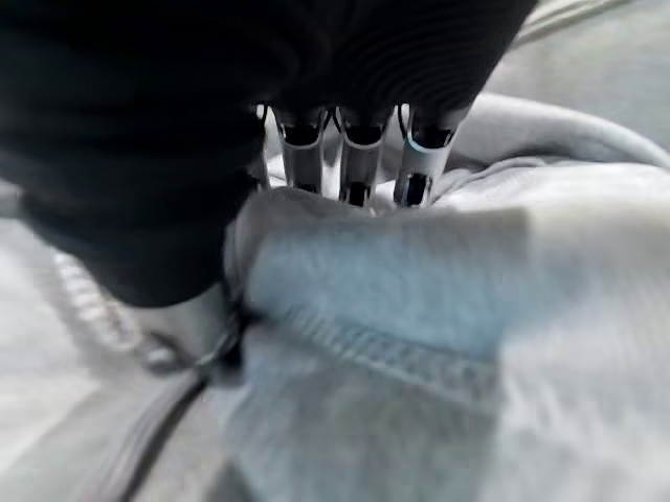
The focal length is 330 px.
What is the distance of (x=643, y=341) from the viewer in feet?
0.205

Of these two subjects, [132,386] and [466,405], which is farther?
[132,386]

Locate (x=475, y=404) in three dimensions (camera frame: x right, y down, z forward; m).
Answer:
(0.031, 0.027, 0.066)

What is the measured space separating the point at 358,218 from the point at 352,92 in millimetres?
30

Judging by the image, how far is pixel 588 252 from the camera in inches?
2.80

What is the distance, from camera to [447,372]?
2.81 inches

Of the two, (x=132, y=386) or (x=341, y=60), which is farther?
(x=132, y=386)

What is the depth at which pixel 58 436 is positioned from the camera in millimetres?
94

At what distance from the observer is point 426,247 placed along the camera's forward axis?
0.077m

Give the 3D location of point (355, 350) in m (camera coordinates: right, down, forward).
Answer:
(0.009, 0.020, 0.080)

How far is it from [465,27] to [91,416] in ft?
0.436

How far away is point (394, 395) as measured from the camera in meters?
0.071

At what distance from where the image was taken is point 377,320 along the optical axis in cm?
8.0

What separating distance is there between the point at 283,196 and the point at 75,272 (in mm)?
115

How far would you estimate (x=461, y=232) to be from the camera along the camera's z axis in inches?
3.03

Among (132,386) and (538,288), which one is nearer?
(538,288)

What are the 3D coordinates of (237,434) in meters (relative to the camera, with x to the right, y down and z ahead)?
(-0.019, 0.039, 0.077)

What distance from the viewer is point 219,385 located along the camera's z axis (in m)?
0.086

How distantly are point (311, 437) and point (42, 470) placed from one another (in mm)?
74

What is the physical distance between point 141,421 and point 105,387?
3.3cm

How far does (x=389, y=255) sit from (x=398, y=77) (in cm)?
3.8
